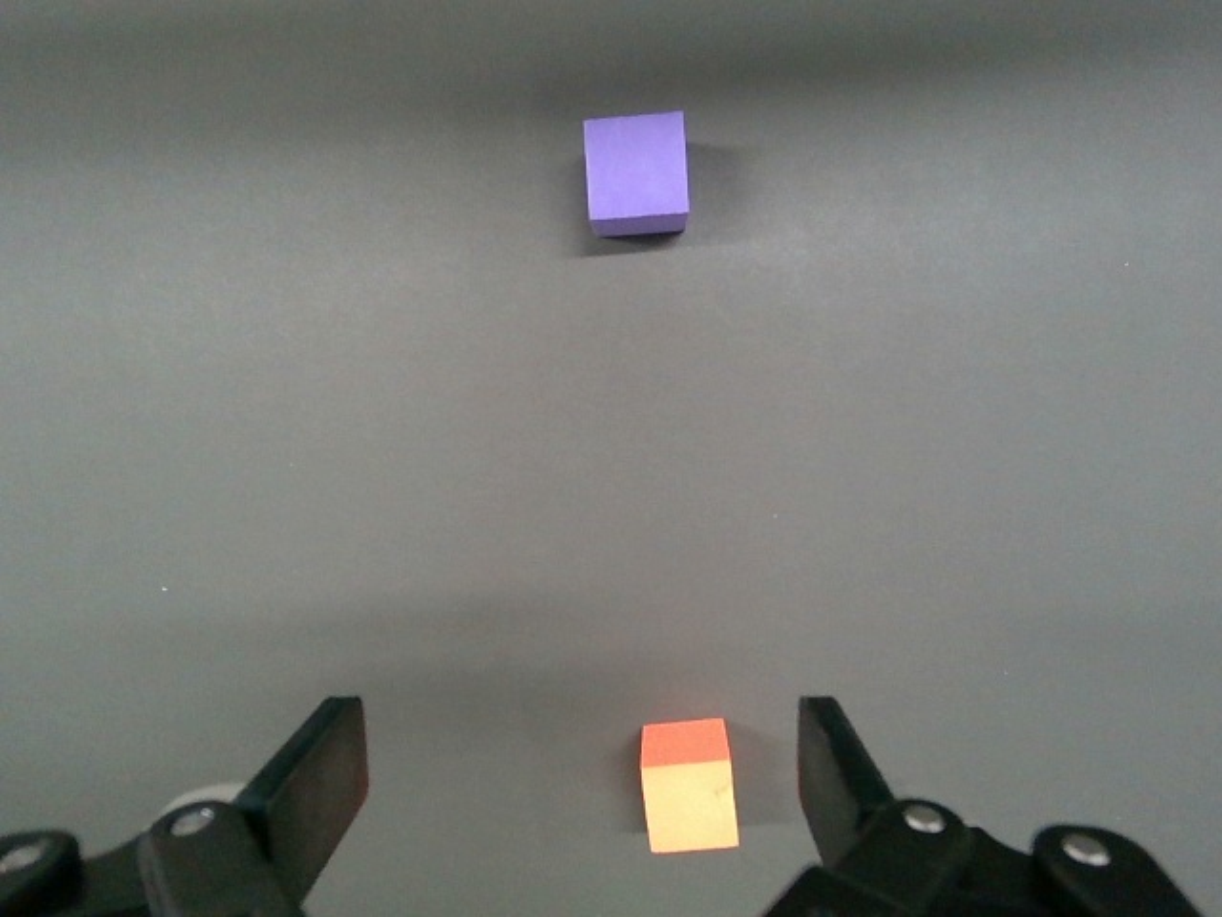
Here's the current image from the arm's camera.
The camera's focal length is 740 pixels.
What width must the gripper clear to close on the orange block at column 684, row 755? No need to be exact. -> 59 mm
How far into the scene is the purple block at column 634, row 153, counting from the camera? No need to be exact. -> 445 mm
